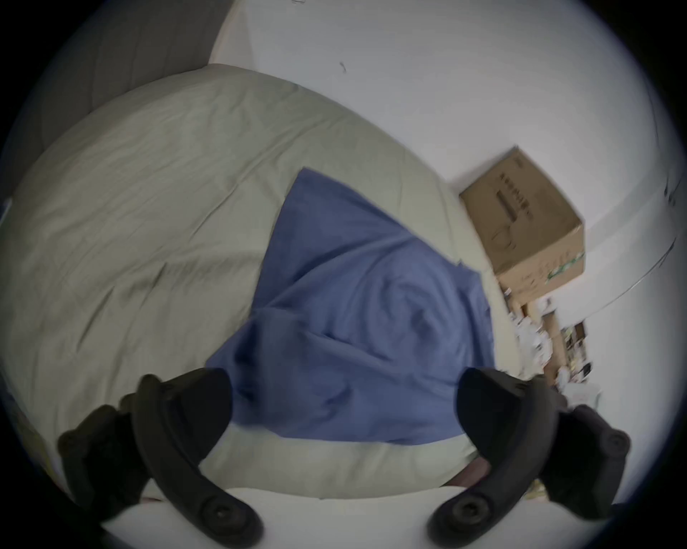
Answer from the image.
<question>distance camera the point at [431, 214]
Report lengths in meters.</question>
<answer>About 0.490 m</answer>
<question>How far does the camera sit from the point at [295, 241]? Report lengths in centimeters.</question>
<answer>About 21.3 cm</answer>
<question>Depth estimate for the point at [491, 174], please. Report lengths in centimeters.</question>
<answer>About 86.0 cm</answer>
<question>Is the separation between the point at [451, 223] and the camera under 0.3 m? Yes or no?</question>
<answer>No</answer>
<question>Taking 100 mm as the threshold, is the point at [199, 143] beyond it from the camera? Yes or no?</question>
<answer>Yes</answer>
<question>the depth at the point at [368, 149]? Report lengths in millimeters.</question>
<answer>About 459 mm</answer>
